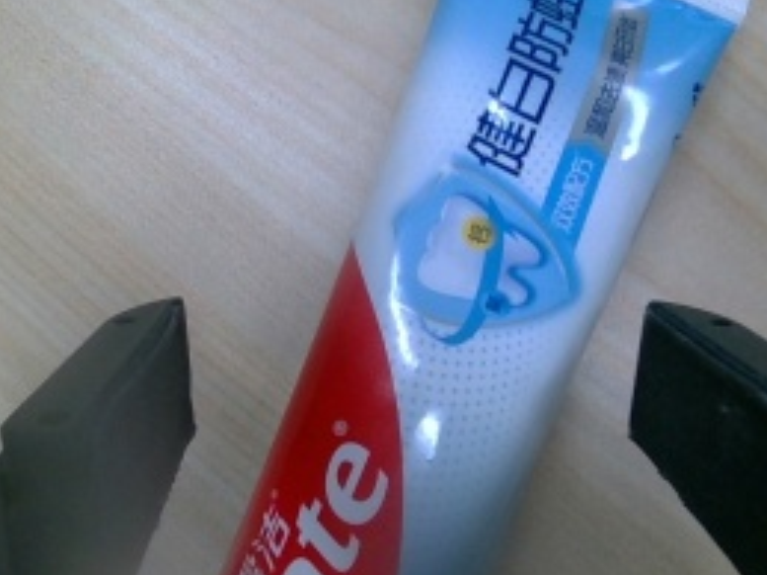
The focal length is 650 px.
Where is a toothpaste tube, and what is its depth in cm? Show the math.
Position in the image: (578, 34)
Edges: (341, 270), (576, 359)
Size in pixels = sqrt((576 - 341)^2 + (359 - 270)^2) = 251 px
Physical size ≈ 4.2 cm
Distance from the camera = focal length * physical size / size in pixels = 650 * 4.2 / 251 = 10.9 cm
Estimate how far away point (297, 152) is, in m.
0.130
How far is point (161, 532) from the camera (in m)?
0.125
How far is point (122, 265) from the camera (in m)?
0.129
